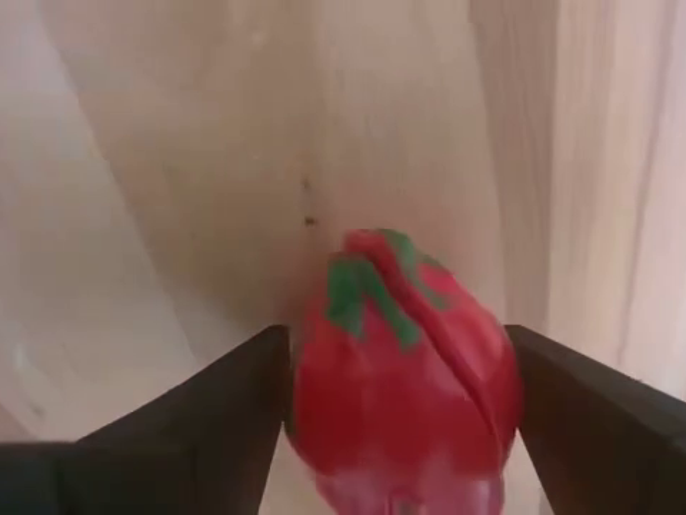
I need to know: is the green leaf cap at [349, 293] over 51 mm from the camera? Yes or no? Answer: yes
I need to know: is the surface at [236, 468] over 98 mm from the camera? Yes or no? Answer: no
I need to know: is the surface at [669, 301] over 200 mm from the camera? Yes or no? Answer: no
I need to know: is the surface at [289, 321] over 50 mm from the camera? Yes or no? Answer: yes
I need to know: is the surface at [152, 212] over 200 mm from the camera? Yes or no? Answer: no
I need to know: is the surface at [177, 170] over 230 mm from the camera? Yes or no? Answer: no
